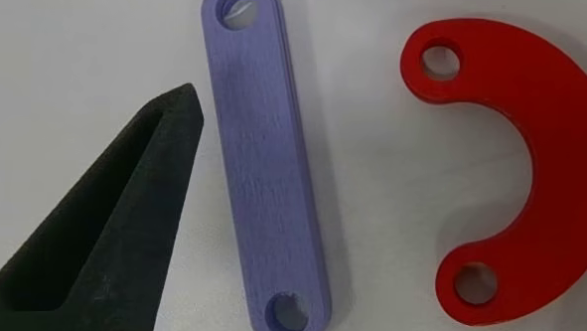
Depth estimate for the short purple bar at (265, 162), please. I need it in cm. 15.2 cm
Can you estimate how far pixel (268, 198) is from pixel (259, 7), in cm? 4.5 cm
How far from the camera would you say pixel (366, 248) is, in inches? 6.0 in
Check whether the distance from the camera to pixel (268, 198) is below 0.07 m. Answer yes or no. no
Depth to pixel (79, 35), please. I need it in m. 0.177 m
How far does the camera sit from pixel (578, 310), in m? 0.137 m
